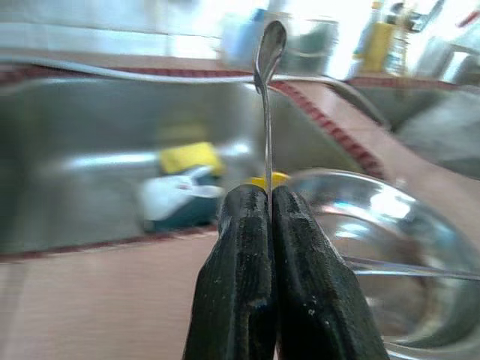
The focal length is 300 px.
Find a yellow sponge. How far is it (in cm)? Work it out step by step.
Location: (175, 159)
Edge pixels: (159, 156), (219, 159)
Span in pixels = √((219 - 159)² + (159 - 156)²) = 60 px
Actual span ≈ 9.8 cm
Depth = focal length · actual span / span in pixels = 300 · 9.8 / 60 = 49.0 cm
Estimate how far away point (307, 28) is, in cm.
46.2
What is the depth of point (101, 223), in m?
0.405
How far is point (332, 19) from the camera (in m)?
0.514
